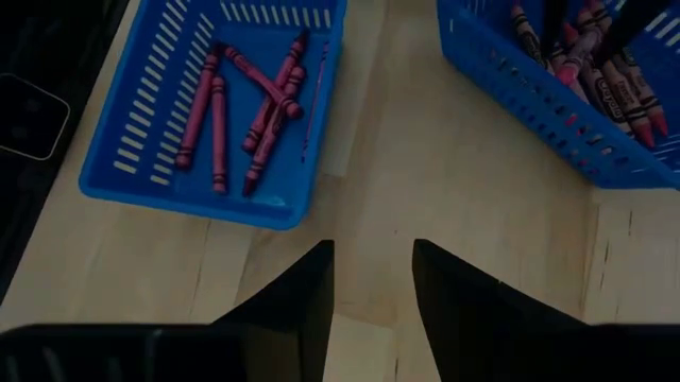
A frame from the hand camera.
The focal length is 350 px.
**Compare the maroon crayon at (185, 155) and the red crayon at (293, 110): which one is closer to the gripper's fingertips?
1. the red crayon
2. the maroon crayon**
1

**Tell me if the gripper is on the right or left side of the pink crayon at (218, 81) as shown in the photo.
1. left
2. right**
2

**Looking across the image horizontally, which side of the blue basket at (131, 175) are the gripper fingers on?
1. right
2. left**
1

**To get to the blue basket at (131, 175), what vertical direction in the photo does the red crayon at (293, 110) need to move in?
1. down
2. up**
1

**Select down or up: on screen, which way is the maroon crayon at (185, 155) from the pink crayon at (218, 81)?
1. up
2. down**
2

